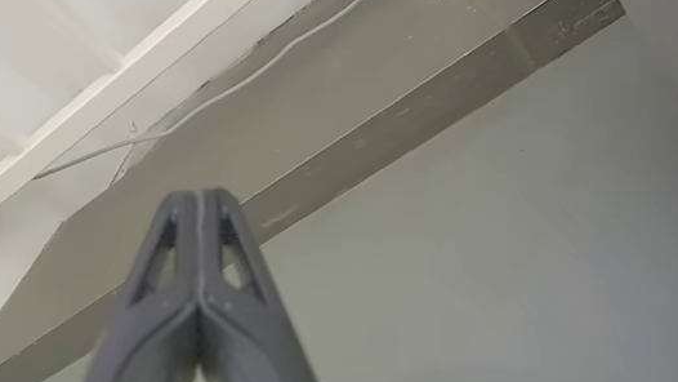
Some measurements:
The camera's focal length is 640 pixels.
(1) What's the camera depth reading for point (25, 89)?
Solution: ~961 millimetres
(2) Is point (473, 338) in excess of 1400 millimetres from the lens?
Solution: no
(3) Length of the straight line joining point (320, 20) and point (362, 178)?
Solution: ~277 millimetres
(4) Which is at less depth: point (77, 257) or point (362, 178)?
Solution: point (362, 178)
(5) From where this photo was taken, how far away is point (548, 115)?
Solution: ~689 millimetres
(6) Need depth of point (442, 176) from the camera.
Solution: ~718 millimetres
